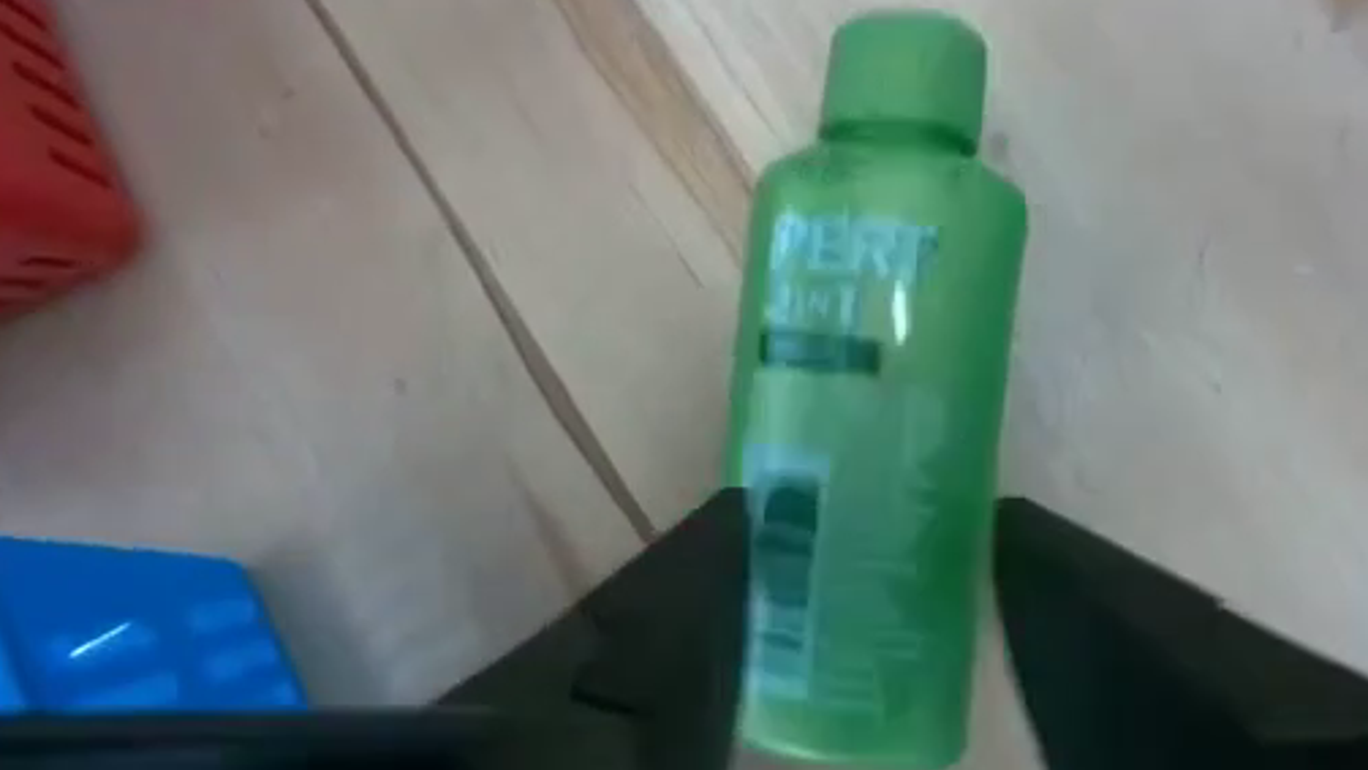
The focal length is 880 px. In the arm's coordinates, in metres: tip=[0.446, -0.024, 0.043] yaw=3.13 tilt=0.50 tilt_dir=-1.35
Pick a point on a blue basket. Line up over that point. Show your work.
Blue basket: at (63, 627)
Going straight down, the gripper lands at: (874, 529)
Error right in the picture ≈ -0.073 m
Error up in the picture ≈ -0.008 m
Picture right, in the arm's axes = (cos(yaw), sin(yaw)) = (cos(3.13), sin(3.13)) = (-1.000, 0.012)
Picture up, in the arm's axes = (-sin(yaw), cos(yaw)) = (-0.012, -1.000)
Move = error right × picture right + error up × picture up = -0.073 × (-1.000, 0.012) + (-0.008) × (-0.012, -1.000) = (0.073, 0.007) m
Goal = tip + move = (0.446, -0.024) + (0.073, 0.007) = (0.519, -0.017) m
Distance to move = √(0.073² + 0.007²) = 0.073 m
Lined up to begin with (within 0.02 m)? 0.073 ≥ 0.02, so no
